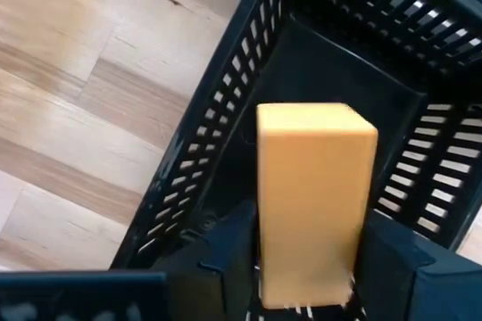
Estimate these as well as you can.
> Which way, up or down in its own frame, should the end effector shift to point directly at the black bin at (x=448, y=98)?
Up.
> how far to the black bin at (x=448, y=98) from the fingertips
3.7 inches.
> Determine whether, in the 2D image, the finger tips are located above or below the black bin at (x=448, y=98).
Below.
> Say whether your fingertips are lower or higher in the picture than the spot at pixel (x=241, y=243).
Higher.
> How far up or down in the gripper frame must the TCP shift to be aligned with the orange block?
0.7 inches up.
